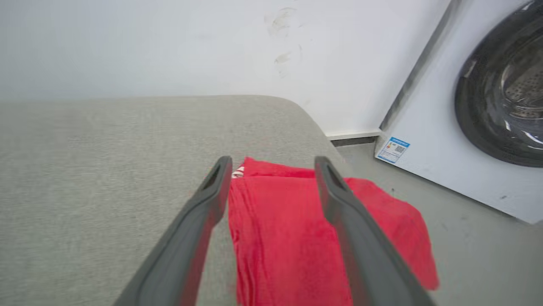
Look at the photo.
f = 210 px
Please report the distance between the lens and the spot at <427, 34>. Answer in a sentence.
The camera is separated from the spot at <427, 34> by 67.8 centimeters.
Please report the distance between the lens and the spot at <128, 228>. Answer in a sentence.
The camera is separated from the spot at <128, 228> by 19.0 centimeters.
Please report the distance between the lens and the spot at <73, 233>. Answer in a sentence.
The camera is separated from the spot at <73, 233> by 17.7 centimeters.
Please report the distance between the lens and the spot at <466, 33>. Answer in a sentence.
The camera is separated from the spot at <466, 33> by 57.4 centimeters.
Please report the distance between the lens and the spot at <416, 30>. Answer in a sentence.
The camera is separated from the spot at <416, 30> by 65.9 centimeters.
